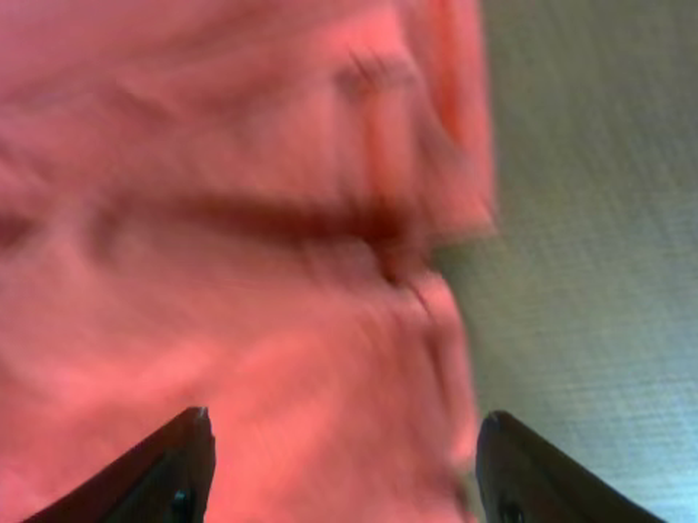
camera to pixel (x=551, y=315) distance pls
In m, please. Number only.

0.130

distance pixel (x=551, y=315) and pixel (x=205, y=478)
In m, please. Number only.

0.096

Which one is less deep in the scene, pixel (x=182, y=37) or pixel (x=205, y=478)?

pixel (x=205, y=478)

